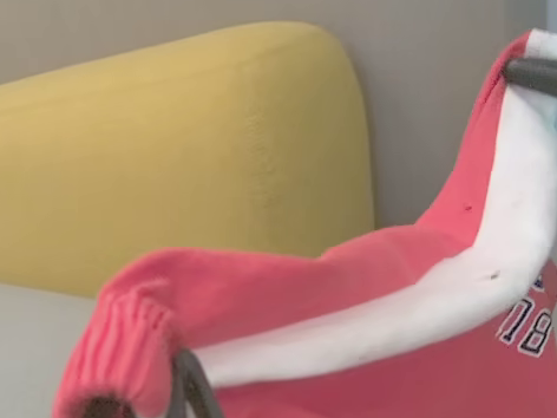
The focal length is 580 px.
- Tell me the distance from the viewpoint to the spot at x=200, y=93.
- 76.1 centimeters, roughly.
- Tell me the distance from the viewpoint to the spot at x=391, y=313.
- 14.8 centimeters, roughly.
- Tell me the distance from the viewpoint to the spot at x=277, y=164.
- 75.9 centimeters, roughly.
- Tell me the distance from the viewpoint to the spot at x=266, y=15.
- 101.1 centimeters, roughly.
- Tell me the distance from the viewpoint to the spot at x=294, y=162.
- 77.7 centimeters, roughly.
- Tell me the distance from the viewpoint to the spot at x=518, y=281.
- 18.6 centimeters, roughly.
